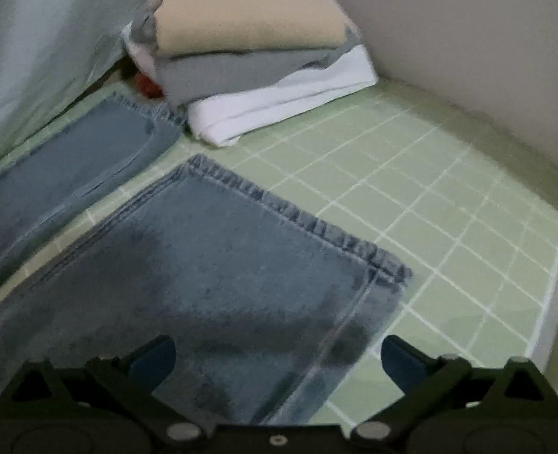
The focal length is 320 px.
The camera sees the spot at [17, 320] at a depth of 161 millimetres.
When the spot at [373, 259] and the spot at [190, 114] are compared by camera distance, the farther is the spot at [190, 114].
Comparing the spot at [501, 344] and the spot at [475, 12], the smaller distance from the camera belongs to the spot at [501, 344].
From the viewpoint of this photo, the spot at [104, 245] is 204 millimetres away.
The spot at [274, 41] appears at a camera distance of 269 millimetres.
